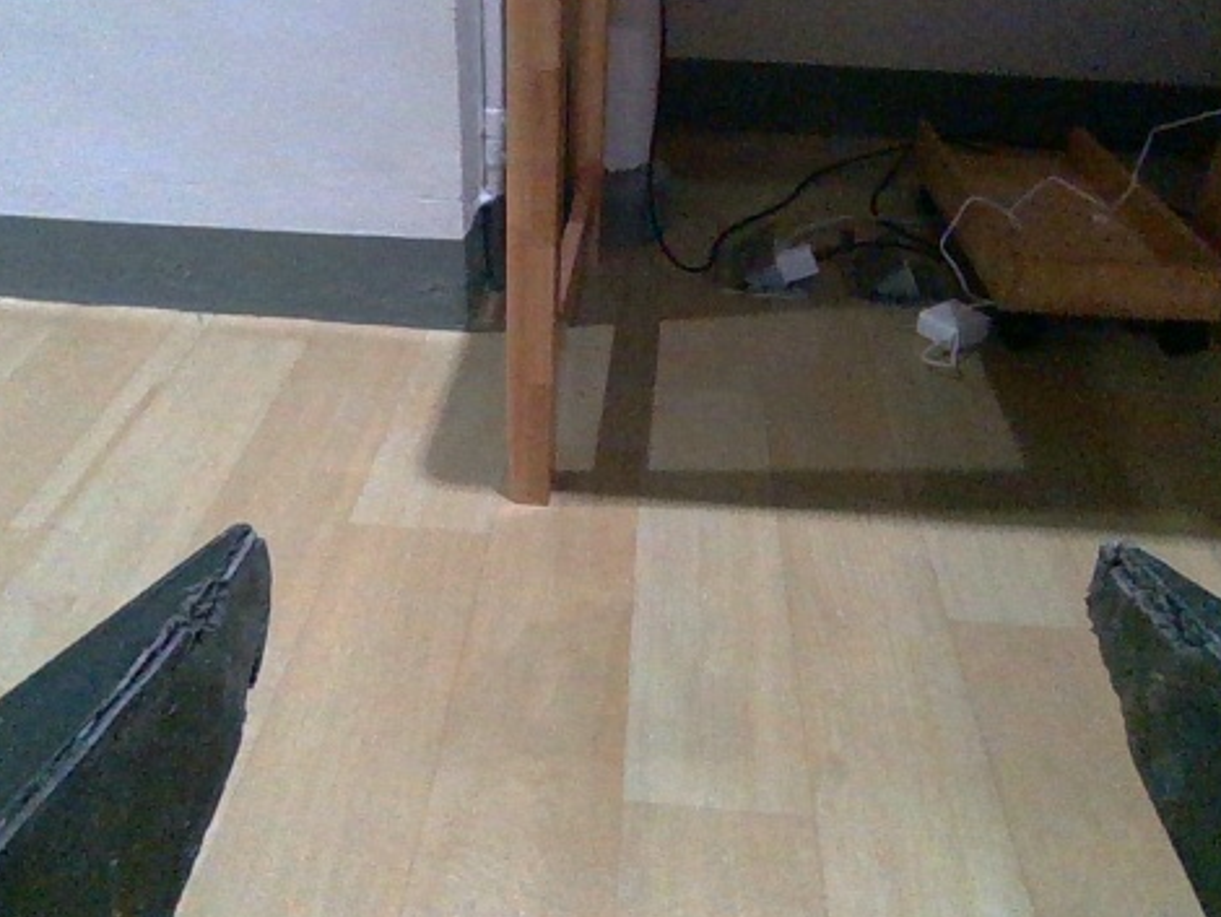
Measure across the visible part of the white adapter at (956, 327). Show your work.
Physical size ≈ 6.5 cm
Opposite edges: (924, 312), (980, 339)
Apparent size = sqrt((980 - 924)^2 + (339 - 312)^2) = 62 px
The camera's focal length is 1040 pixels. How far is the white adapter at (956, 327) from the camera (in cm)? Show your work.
Depth = focal length * physical size / apparent size = 1040 * 6.5 / 62 = 109.0 cm
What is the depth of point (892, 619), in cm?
77.7
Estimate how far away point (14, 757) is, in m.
0.068
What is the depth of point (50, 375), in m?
1.034
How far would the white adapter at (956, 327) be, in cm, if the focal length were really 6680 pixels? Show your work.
Depth = focal length * physical size / apparent size = 6680 * 6.5 / 62 = 700.3 cm
